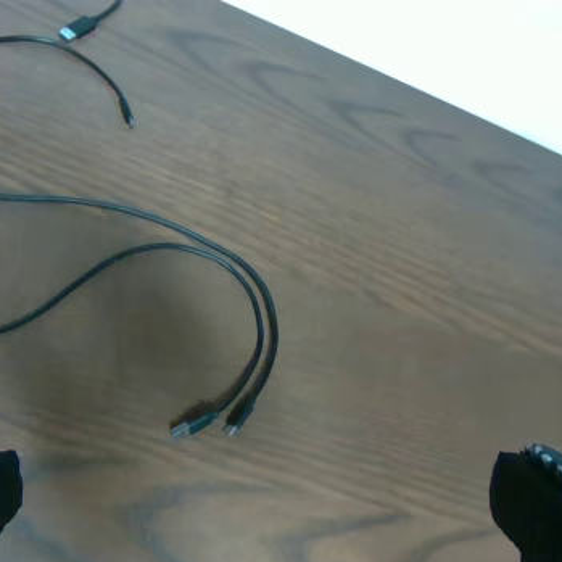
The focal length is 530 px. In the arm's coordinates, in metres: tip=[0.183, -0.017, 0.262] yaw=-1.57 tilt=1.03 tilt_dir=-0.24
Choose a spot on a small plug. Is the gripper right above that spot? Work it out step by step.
Small plug: at (200, 416)
Where the gripper would land: (88, 553)
Gap right in the picture: about 0.063 m
Gap up in the picture: about 0.091 m
Picture right, in the arm's axes = (cos(yaw), sin(yaw)) = (cos(-1.57), sin(-1.57)) = (0.001, -1.000)
Picture up, in the arm's axes = (-sin(yaw), cos(yaw)) = (1.000, 0.001)
Move = gap right * picture right + gap up * picture up = 0.063 * (0.001, -1.000) + 0.091 * (1.000, 0.001) = (0.091, -0.063) m
Target = tip + move = (0.183, -0.017) + (0.091, -0.063) = (0.274, -0.080) m
Length of the move = sqrt(0.091^2 + (-0.063)^2) = 0.111 m
Lined up (within 0.02 m)? 0.111 >= 0.02, so no
